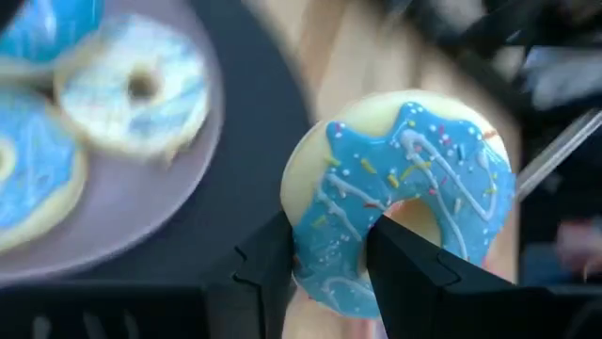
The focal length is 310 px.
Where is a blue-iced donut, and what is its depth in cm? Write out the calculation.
Location: (42, 160)
Edge pixels: (43, 97), (43, 234)
Apparent size = 234 - 97 = 137 px
True size ≈ 7.0 cm
Depth = focal length × true size / apparent size = 310 × 7.0 / 137 = 15.8 cm
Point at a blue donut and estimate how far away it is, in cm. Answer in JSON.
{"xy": [434, 163], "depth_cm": 8.6}
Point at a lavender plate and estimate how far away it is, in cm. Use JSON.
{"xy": [136, 193], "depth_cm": 18.6}
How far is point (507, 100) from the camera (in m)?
0.490
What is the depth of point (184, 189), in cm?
19.7
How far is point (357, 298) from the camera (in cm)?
10.0
